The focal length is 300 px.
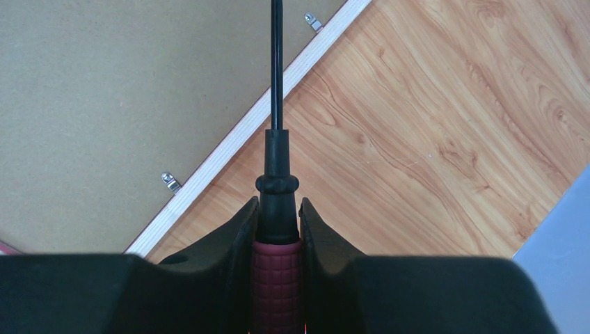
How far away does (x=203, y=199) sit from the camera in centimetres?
26.8

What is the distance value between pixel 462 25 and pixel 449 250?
24.3 cm

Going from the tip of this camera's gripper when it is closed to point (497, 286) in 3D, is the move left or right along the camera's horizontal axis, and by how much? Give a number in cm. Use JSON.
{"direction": "right", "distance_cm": 2.8}

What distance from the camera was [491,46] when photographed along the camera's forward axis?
1.013 feet

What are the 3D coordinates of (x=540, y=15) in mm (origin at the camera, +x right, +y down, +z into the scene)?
(263, -159, 315)

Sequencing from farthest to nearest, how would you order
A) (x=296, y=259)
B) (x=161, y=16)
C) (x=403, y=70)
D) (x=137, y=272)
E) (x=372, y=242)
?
(x=372, y=242) > (x=403, y=70) > (x=161, y=16) > (x=296, y=259) > (x=137, y=272)

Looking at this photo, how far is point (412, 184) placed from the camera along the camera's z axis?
31.7cm

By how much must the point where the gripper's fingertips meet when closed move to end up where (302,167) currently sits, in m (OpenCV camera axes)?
(0.015, -0.018, 0.135)

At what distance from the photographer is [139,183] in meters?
0.246

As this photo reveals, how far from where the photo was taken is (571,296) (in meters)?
0.350

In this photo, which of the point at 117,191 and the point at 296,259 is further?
the point at 117,191

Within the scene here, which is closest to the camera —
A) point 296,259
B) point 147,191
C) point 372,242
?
point 296,259

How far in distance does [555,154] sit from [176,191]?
16.82 inches

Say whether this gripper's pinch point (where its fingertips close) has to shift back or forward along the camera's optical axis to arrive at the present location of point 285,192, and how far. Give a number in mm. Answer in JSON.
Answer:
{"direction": "back", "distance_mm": 38}

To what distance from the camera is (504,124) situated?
12.99 inches

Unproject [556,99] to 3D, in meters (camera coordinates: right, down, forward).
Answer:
(0.304, -0.076, 0.340)

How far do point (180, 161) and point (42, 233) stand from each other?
4.87 inches

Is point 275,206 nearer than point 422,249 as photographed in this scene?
Yes

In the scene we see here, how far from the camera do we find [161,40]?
0.230 metres

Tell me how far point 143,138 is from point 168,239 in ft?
0.301

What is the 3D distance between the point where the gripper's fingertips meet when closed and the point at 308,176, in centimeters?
14.0

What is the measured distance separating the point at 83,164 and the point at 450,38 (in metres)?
0.352

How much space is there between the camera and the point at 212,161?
25.4cm

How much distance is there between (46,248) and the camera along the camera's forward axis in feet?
0.801

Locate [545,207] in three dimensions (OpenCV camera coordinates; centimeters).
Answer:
(31.2, 5.1, 36.5)

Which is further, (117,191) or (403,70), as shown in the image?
(403,70)

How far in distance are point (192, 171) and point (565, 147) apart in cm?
42.6
